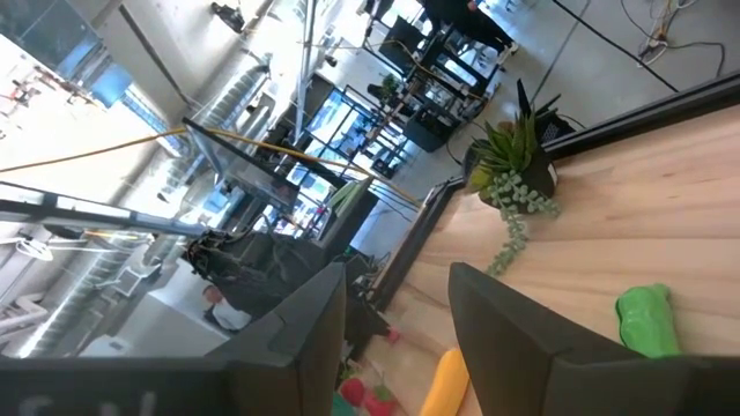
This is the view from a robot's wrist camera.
The separation between the fingertips and the leafy plant near (x=510, y=194) measures 15.0 inches.
